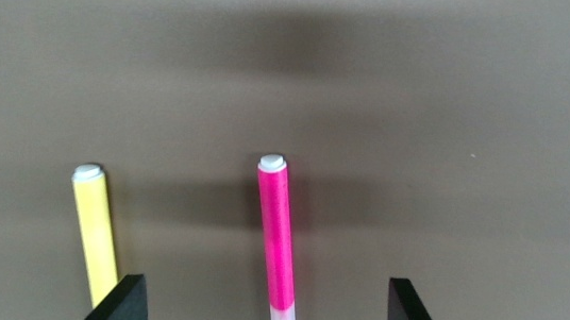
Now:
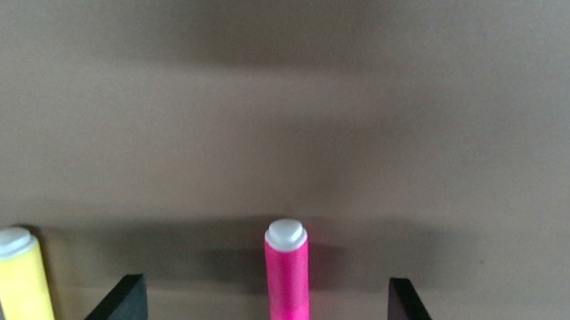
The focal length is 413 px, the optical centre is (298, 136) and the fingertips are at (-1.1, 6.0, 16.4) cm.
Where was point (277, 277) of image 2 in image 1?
[267, 196]
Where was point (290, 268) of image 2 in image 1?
[275, 188]
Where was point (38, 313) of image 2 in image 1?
[104, 240]
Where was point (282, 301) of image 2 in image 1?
[271, 217]
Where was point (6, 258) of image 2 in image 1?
[84, 182]
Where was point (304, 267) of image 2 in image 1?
[285, 186]
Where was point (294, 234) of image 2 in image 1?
[277, 161]
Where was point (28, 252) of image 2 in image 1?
[98, 179]
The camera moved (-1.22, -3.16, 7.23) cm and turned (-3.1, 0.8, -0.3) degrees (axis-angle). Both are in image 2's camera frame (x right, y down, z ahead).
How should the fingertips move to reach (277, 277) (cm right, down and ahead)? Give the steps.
Match in image 1: (267, 196)
Lens distortion: small
Without the rotation = (267, 196) rotated by (3.1, -0.8, 0.3) degrees = (261, 173)
Disparity in y = 173 - 277 = -104 px
Pixels from centre = 173 - 136 = 37 px
Depth = (focal length * move down - pixels from centre * move ahead) / disparity = (413 * (-3.16) - 37 * 7.23) / (-104) = (-1305.08 - 267.51) / (-104) = -1572.59 / (-104) = 15.1 cm
Right of the camera = (x - centre x) * depth / focal length = (277 - 298) * 15.1 / 413 = -0.8 cm
Down from the camera = (y - centre y) * depth / focal length = (277 - 136) * 15.1 / 413 = 5.2 cm
Offset = (right, down, depth) - fingertips = (-0.8, 5.2, 15.1) - (-1.1, 6.0, 16.4) = (0.3, -0.8, -1.3) cm
If I closed now, would that point be between the fingertips? yes
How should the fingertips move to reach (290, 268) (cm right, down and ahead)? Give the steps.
Match in image 1: (275, 188)
Lens distortion: small
Without the rotation = (275, 188) rotated by (3.1, -0.8, 0.3) degrees = (269, 165)
Disparity in y = 165 - 268 = -103 px
Pixels from centre = 165 - 136 = 29 px
Depth = (focal length * move down - pixels from centre * move ahead) / disparity = (413 * (-3.16) - 29 * 7.23) / (-103) = (-1305.08 - 209.67) / (-103) = -1514.75 / (-103) = 14.7 cm
Right of the camera = (x - centre x) * depth / focal length = (290 - 298) * 14.7 / 413 = -0.3 cm
Down from the camera = (y - centre y) * depth / focal length = (268 - 136) * 14.7 / 413 = 4.7 cm
Offset = (right, down, depth) - fingertips = (-0.3, 4.7, 14.7) - (-1.1, 6.0, 16.4) = (0.8, -1.3, -1.7) cm
If I closed now, would that point be between the fingertips? maybe
